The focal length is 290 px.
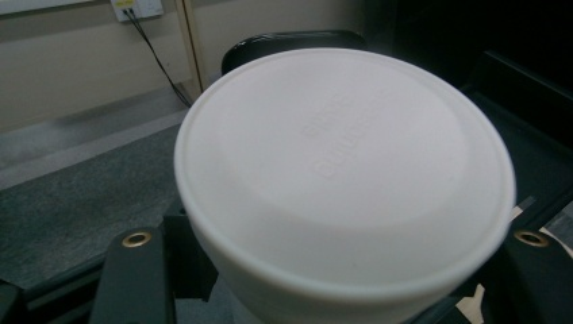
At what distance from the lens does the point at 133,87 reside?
1.300 metres

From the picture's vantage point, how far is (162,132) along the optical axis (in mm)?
1521

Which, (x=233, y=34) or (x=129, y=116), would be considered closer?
(x=233, y=34)

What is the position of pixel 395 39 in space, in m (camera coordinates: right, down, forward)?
(0.564, -0.638, 1.517)

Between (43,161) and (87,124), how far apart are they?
265 millimetres

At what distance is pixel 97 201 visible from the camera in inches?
48.78

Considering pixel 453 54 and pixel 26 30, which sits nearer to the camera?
pixel 26 30

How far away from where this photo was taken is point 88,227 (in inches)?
45.76

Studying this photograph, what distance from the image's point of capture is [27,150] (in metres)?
1.388

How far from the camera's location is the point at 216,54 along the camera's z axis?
1.406 metres

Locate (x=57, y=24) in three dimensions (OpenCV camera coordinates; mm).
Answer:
(-791, -475, 1004)

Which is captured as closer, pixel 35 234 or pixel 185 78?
pixel 35 234

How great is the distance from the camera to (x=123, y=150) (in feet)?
4.691

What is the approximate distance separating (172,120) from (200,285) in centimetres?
163.2

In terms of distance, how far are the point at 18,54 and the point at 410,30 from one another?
1.606m

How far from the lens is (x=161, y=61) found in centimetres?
128.9

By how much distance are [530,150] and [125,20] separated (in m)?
1.285

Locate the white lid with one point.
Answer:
(345,168)
